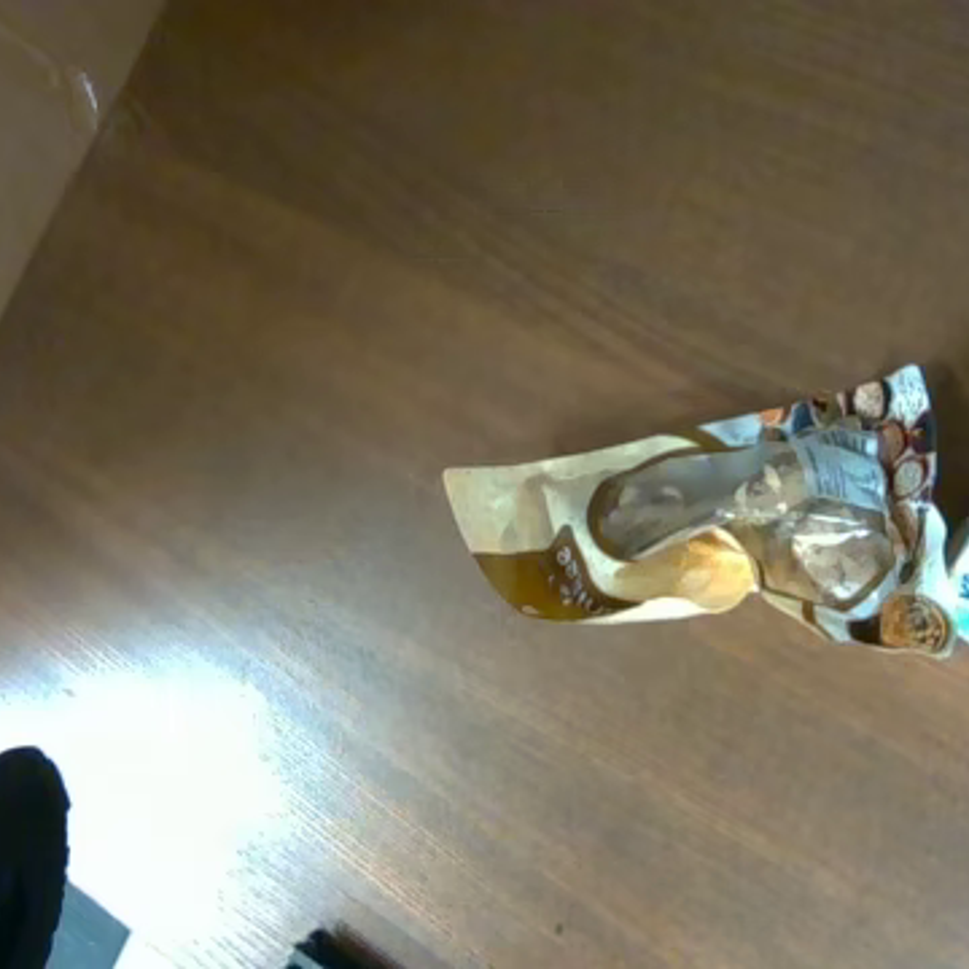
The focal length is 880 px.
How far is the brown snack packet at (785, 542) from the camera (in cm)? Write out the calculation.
Real size ≈ 17.9 cm
Opposite edges: (513, 603), (933, 509)
Size in the image = √((933 − 513)² + (603 − 509)²) = 430 px
Distance = focal length × real size / size in the image = 880 × 17.9 / 430 = 36.6 cm
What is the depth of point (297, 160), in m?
0.497
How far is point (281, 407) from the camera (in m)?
0.478
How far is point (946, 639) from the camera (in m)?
0.324
